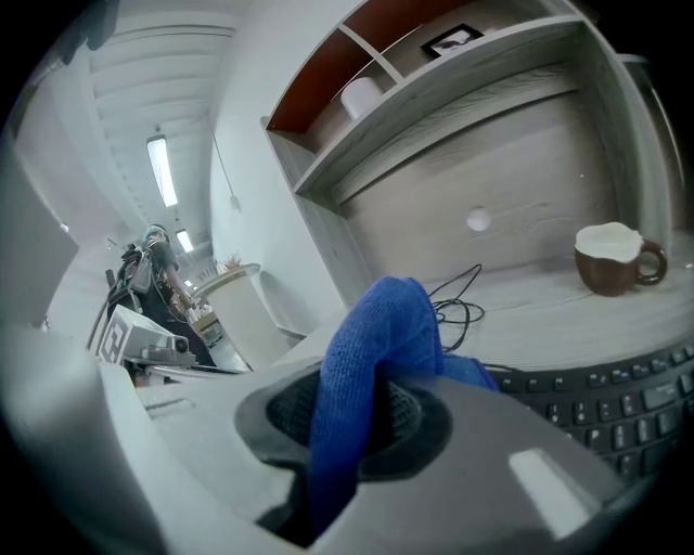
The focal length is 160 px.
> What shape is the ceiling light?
long rectangle
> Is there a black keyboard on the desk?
yes
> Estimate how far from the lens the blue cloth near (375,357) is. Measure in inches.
3.1 in.
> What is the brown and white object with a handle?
a mug
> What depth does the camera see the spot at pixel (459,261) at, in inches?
12.7 in.
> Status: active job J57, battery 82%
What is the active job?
J57
